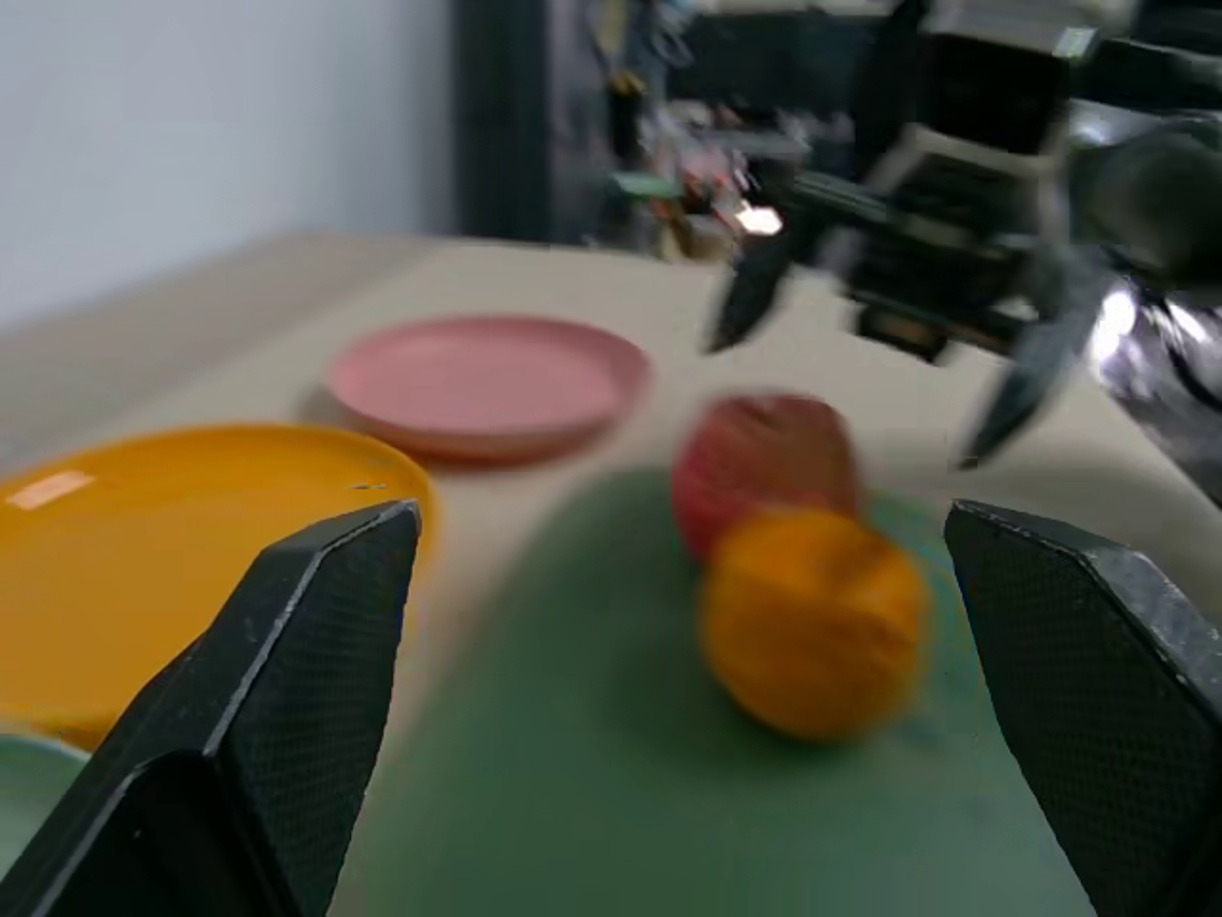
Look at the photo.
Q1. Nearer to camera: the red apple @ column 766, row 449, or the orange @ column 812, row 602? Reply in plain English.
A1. Between the red apple @ column 766, row 449 and the orange @ column 812, row 602, the one closer to the camera is the orange.

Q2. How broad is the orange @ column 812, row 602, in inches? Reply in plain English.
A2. The orange @ column 812, row 602 is roughly 2.6 inches across.

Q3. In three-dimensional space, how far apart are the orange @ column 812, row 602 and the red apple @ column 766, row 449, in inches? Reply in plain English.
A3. Measured point to point, the orange @ column 812, row 602 and the red apple @ column 766, row 449 are 3.0 inches apart.

